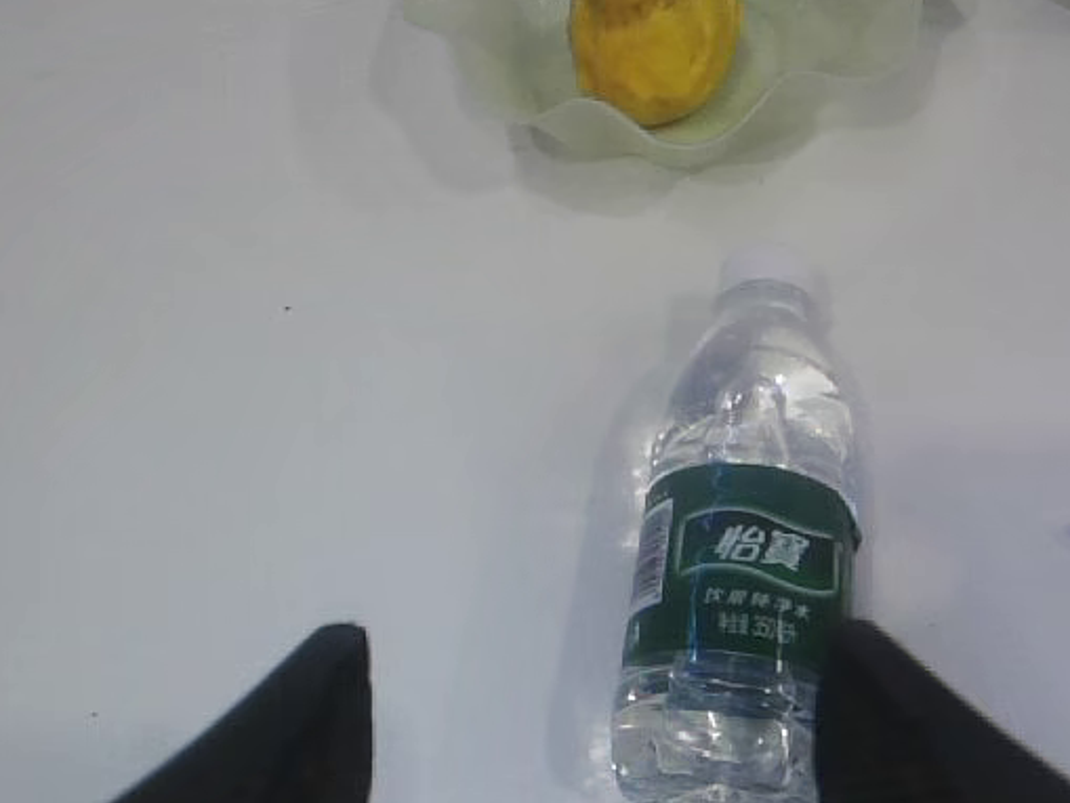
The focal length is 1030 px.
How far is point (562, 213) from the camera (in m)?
0.42
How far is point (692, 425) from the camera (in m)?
0.30
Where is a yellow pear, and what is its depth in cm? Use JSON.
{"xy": [656, 30], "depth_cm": 38.8}
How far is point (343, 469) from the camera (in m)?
0.36
